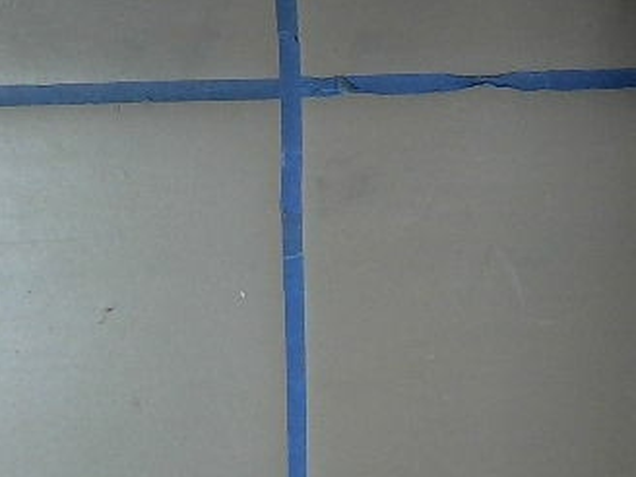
how far the surface at (406, 156) from the surface at (551, 165)
(Unit: cm)
Answer: approx. 7.3 cm
From where this photo was taken, how far away is the surface at (406, 156) in cm?
Answer: approx. 44.5 cm
Based on this photo, what's the distance between the surface at (332, 45) and the surface at (441, 454) in cm?
Answer: approx. 22.4 cm
